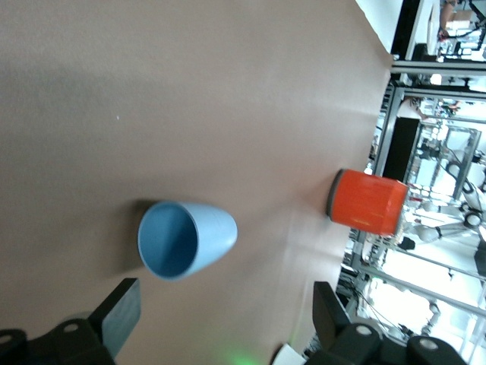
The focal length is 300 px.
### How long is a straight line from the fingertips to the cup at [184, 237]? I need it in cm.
19.8 cm

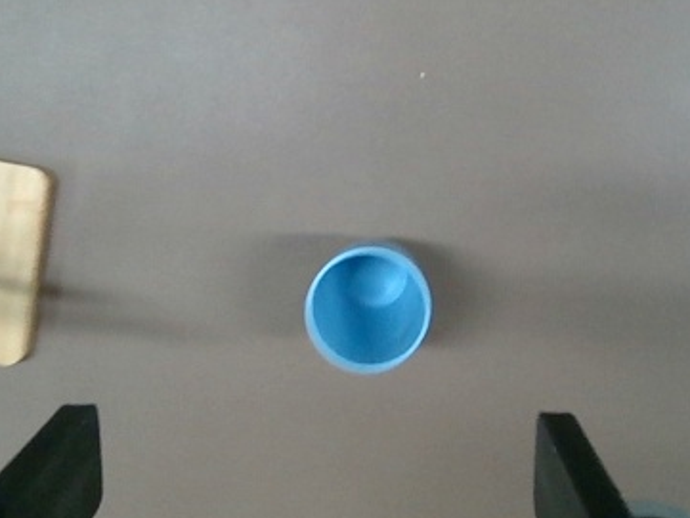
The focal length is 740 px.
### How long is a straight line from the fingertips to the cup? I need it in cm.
41.1 cm

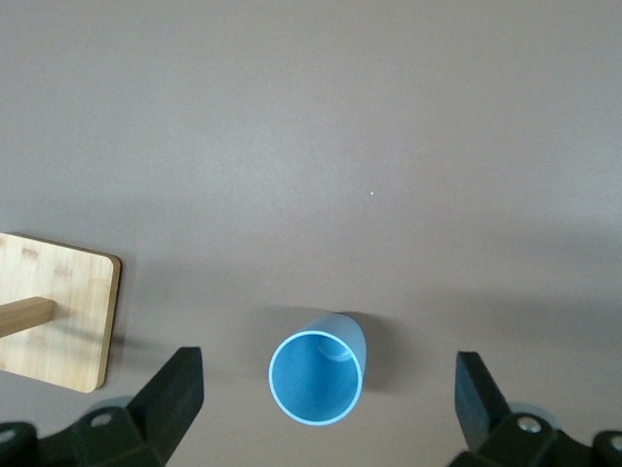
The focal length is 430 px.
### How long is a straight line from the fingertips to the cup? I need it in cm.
29.3 cm

